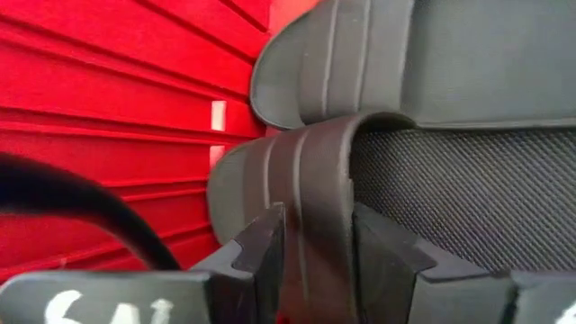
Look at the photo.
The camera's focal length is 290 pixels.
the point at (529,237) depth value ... 15.2cm.
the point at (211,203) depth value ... 18.8cm.
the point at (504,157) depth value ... 15.7cm.
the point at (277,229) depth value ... 8.1cm.
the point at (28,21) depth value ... 10.9cm.
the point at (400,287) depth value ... 6.5cm.
